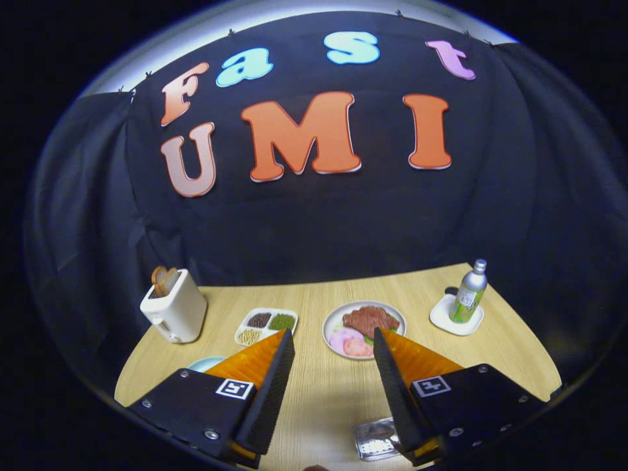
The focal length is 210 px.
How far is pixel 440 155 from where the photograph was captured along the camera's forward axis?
0.550 meters

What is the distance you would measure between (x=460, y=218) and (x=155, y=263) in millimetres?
1312

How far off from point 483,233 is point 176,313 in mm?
1053

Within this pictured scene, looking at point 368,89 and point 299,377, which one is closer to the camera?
point 299,377

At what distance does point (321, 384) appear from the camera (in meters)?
0.330

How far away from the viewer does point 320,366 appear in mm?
381

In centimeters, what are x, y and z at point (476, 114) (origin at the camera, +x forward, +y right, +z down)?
(44.6, 52.8, -48.7)

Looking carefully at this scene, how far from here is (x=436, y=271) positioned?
65.3cm

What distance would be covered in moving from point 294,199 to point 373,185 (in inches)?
10.18

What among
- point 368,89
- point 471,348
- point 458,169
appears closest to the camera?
point 471,348

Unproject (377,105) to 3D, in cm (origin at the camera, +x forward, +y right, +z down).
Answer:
(51.6, 17.9, -45.6)

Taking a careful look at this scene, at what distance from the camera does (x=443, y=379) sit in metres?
0.055

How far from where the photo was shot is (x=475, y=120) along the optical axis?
45.9 cm

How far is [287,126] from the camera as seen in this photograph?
585 millimetres

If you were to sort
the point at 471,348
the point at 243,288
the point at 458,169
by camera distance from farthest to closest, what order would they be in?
the point at 243,288, the point at 458,169, the point at 471,348

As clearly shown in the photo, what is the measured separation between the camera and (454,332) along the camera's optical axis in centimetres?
37.1

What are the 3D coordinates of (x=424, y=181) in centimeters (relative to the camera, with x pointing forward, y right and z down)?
(59.8, 34.5, -20.2)

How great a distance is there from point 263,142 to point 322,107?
22.6 centimetres

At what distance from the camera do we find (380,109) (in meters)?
0.520

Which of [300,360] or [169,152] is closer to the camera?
[300,360]

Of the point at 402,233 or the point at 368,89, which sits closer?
the point at 368,89

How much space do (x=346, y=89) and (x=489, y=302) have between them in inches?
32.97

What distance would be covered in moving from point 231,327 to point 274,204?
18.51 inches
